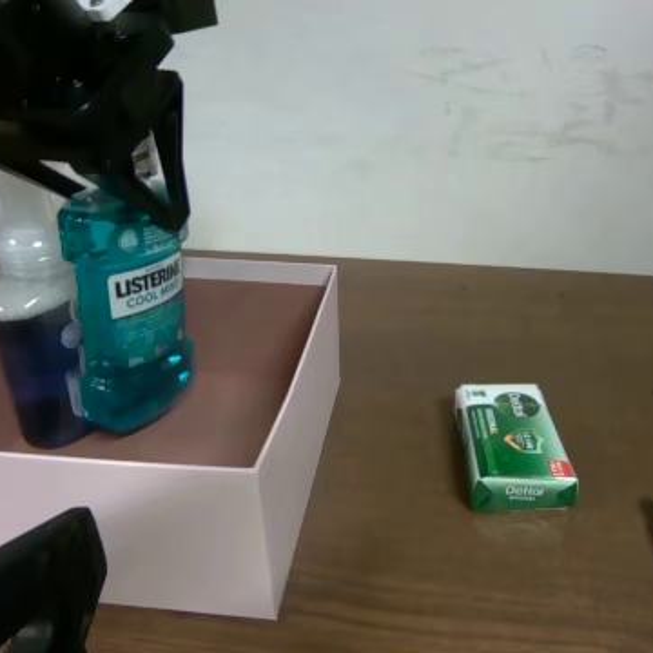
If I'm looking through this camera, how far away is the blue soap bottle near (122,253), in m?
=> It's 0.296 meters away.
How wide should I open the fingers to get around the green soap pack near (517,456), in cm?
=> Looks like 5.5 centimeters.
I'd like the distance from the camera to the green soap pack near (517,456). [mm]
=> It's roughly 324 millimeters from the lens.
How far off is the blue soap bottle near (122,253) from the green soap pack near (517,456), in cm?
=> Somewhere around 23.4 centimeters.
